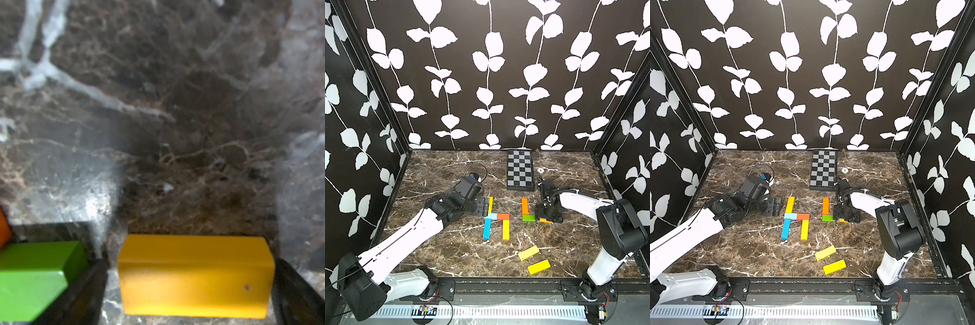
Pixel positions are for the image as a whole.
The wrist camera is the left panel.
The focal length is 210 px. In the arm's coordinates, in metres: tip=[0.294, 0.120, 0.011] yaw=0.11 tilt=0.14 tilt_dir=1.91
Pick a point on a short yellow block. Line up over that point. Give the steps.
Short yellow block: pixel (193, 276)
Going straight down, the gripper lands at: (187, 267)
Gap right in the picture ≈ 0.002 m
Gap up in the picture ≈ 0.011 m, after correcting for the viewing angle (in raw pixels, the point is below the landing spot)
Picture right, in the arm's axes = (cos(yaw), sin(yaw)) = (cos(0.11), sin(0.11)) = (0.994, 0.110)
Picture up, in the arm's axes = (-sin(yaw), cos(yaw)) = (-0.110, 0.994)
Move = gap right · picture right + gap up · picture up = 0.002 · (0.994, 0.110) + 0.011 · (-0.110, 0.994) = (0.001, 0.011) m
Target = tip + move = (0.294, 0.120) + (0.001, 0.011) = (0.295, 0.131) m
Distance to move = √(0.001² + 0.011²) = 0.011 m
Lined up already (within 0.02 m)? 0.011 < 0.02, so yes
